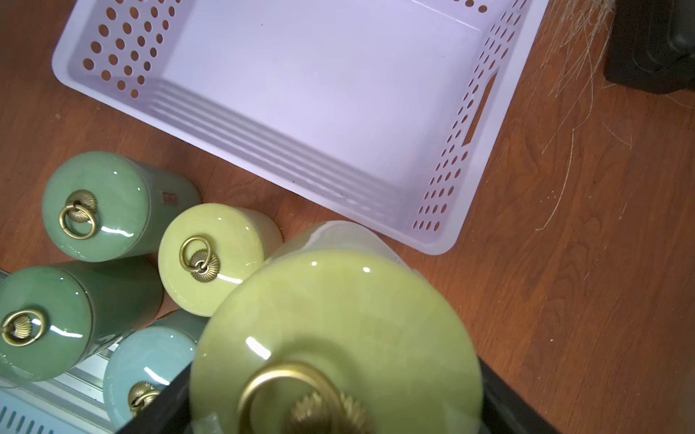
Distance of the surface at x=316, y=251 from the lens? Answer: I'd estimate 6.5cm.
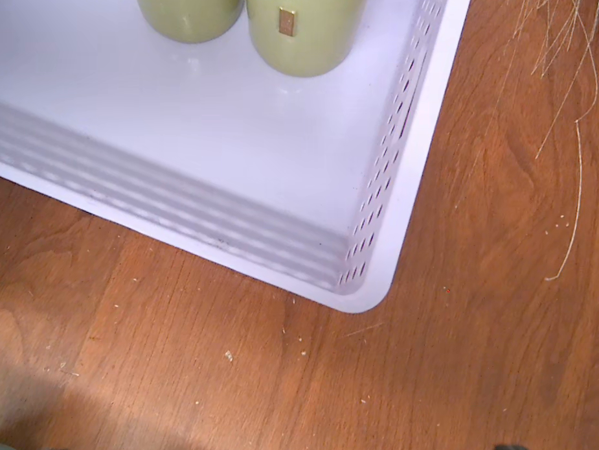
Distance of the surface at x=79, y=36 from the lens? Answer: I'd estimate 30.2cm.
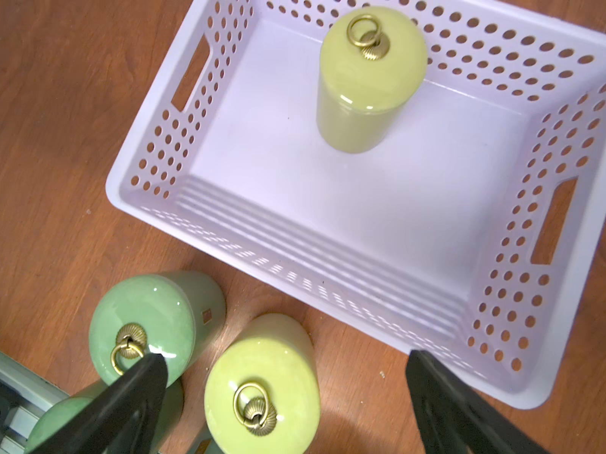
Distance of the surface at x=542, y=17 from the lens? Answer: I'd estimate 19.9cm.
